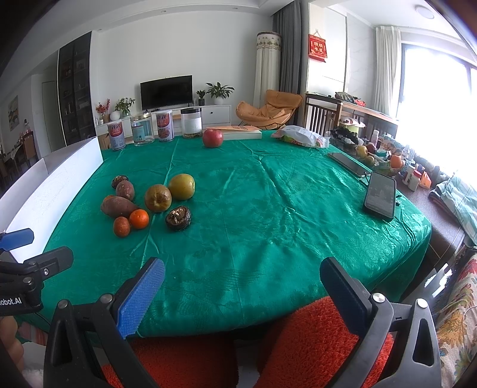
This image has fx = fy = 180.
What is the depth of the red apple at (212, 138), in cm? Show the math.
Real size ≈ 6.4 cm
Opposite edges: (202, 138), (223, 138)
Size in the image = 223 - 202 = 21 px
Depth = focal length · real size / size in the image = 180 · 6.4 / 21 = 54.9 cm
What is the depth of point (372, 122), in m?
2.29
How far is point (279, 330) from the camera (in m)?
0.18
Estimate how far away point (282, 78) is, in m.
2.24
